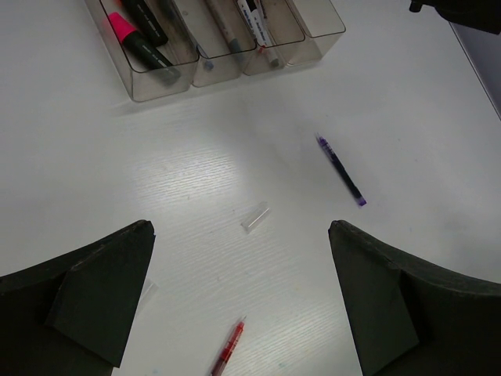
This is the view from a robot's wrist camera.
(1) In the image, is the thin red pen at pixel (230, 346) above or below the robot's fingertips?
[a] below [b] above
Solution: a
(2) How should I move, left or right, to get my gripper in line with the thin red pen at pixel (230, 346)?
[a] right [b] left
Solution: b
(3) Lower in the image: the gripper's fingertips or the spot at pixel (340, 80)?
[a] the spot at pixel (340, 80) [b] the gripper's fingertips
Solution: b
